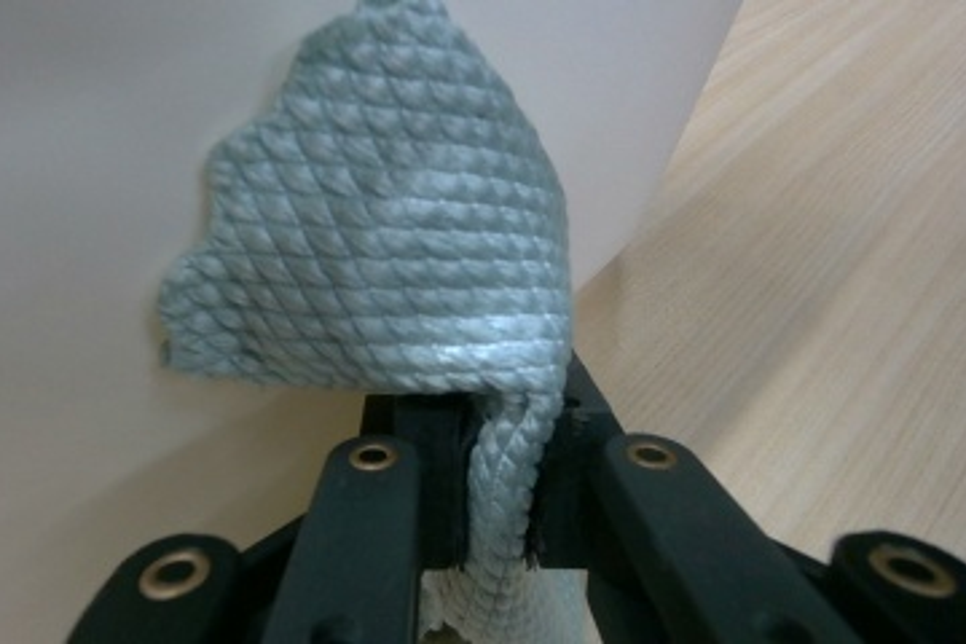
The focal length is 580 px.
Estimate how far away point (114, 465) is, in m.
0.080
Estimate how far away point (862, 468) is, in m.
0.153
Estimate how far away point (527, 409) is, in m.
0.080
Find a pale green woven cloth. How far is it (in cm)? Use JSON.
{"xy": [371, 277], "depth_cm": 7.5}
